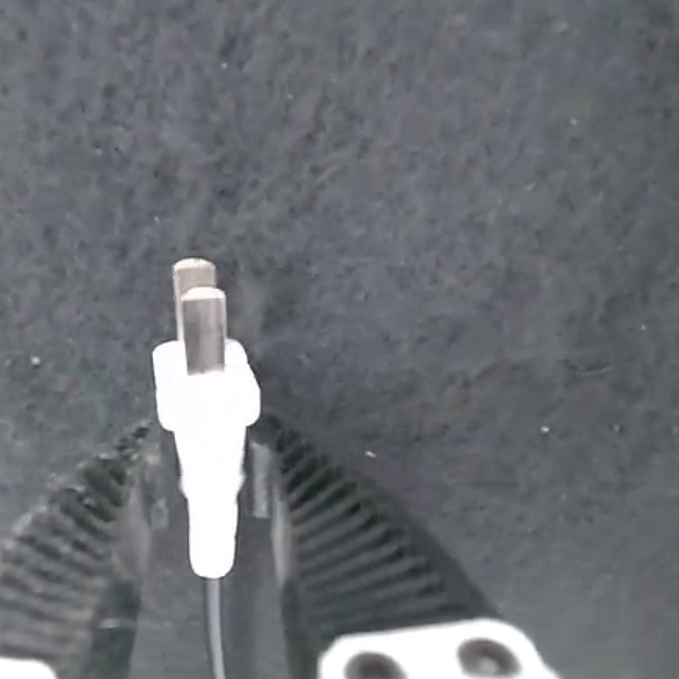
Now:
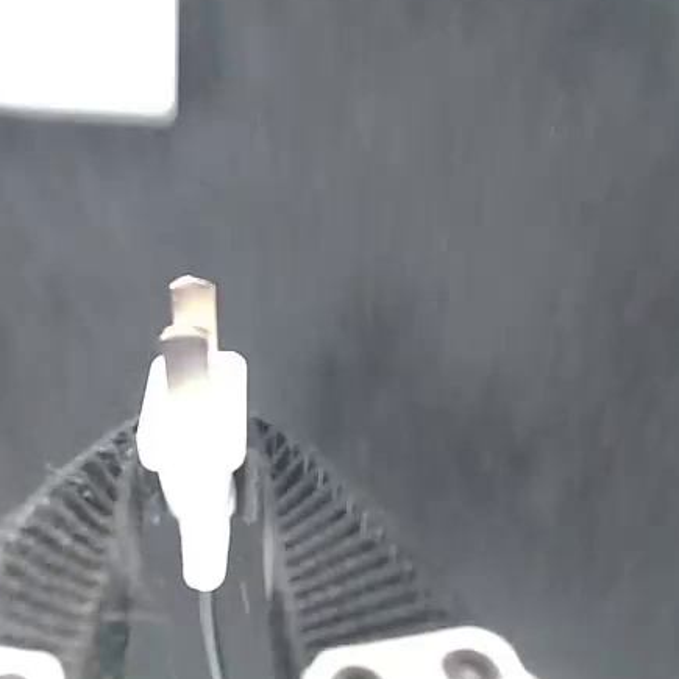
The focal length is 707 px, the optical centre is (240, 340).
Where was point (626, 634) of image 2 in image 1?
[676, 541]
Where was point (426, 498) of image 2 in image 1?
[366, 373]
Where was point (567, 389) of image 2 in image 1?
[586, 185]
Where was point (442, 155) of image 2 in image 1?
out of view
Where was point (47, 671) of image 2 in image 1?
on the gripper
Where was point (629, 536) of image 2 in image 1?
out of view
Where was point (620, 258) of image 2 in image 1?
out of view
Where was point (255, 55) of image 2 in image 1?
out of view
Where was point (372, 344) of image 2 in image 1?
[256, 137]
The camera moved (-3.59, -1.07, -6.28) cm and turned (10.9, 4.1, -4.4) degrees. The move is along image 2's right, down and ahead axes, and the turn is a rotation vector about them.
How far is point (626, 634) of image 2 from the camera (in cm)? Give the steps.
Same point in image 1: (676, 541)
Lens distortion: small
Corrected for the turn = (676, 541) rotated by (-10.9, -4.1, 4.4) degrees = (618, 718)
Parallax in y = 718 - 634 = 84 px
Pixels from centre = 718 - 340 = 378 px
Depth = (focal length * move down - pixels from centre * move ahead) / parallax = (707 * (-1.07) - 378 * (-6.28)) / 84 = (-756.49 - (-2373.84)) / 84 = 1617.35 / 84 = 19.3 cm
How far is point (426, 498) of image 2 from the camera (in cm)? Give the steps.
Same point in image 1: (366, 373)
Lens distortion: small
Corrected for the turn = (366, 373) rotated by (-10.9, -4.1, 4.4) degrees = (309, 517)
Parallax in x = 309 - 426 = -117 px
Pixels from centre = 309 - 240 = 69 px
Depth = (focal length * move right - pixels from centre * move ahead) / parallax = (707 * (-3.59) - 69 * (-6.28)) / (-117) = (-2538.13 - (-433.32)) / (-117) = -2104.81 / (-117) = 18.0 cm
